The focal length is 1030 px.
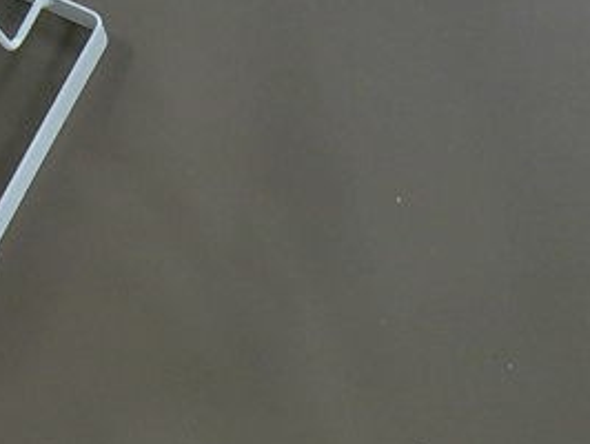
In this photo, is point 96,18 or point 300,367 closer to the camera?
point 300,367

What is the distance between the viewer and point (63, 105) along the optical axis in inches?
15.84

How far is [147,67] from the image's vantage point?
16.35 inches

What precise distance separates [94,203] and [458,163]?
0.140 m

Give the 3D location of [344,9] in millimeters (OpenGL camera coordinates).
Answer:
(20, 84, -425)

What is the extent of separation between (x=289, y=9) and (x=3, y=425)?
196mm

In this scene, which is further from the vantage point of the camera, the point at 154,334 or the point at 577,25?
the point at 577,25

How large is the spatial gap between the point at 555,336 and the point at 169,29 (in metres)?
0.192

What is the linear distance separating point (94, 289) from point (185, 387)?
51mm

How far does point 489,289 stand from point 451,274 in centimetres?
1.5

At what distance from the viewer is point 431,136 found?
1.335 ft

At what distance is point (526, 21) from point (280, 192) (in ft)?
0.402

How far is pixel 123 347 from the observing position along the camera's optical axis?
0.378m

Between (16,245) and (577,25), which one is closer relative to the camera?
(16,245)

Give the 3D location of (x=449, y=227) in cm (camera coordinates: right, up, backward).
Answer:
(5.9, -0.2, -39.4)

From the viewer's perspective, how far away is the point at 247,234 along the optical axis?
0.393m

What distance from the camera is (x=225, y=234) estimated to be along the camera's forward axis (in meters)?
0.393

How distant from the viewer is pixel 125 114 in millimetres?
409

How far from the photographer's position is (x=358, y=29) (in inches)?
16.61

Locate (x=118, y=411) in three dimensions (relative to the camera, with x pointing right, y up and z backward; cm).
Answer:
(-6.4, -6.9, -37.0)

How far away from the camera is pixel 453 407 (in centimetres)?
37.1
